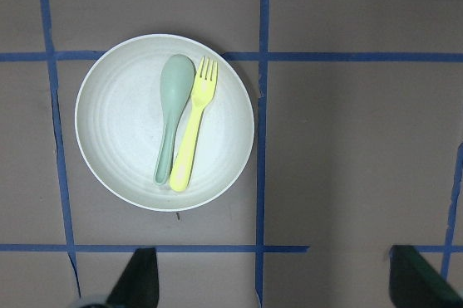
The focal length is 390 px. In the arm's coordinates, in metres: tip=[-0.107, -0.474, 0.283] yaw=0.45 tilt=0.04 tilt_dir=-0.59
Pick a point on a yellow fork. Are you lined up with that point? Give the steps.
Yellow fork: pixel (190, 125)
Going straight down, the gripper lands at: (255, 134)
Error right in the picture ≈ -0.074 m
Error up in the picture ≈ 0.011 m
Picture right, in the arm's axes = (cos(yaw), sin(yaw)) = (cos(0.45), sin(0.45)) = (0.900, 0.435)
Picture up, in the arm's axes = (-sin(yaw), cos(yaw)) = (-0.435, 0.900)
Move = error right * picture right + error up * picture up = -0.074 * (0.900, 0.435) + 0.011 * (-0.435, 0.900) = (-0.071, -0.022) m
New position = tip + move = (-0.107, -0.474) + (-0.071, -0.022) = (-0.178, -0.496) m
Length of the move = sqrt((-0.071)^2 + (-0.022)^2) = 0.074 m
Lined up (within 0.02 m)? 0.074 >= 0.02, so no
